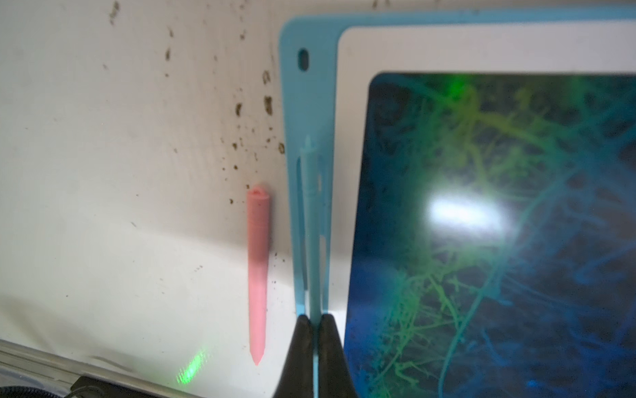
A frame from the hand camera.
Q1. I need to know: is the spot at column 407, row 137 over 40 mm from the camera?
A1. yes

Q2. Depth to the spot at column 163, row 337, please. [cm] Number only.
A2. 15.7

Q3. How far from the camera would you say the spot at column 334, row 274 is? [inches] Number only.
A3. 3.7

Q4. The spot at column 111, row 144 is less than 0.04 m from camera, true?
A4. no

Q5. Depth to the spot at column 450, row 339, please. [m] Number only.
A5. 0.099

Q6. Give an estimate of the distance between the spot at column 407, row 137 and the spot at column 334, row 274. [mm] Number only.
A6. 57

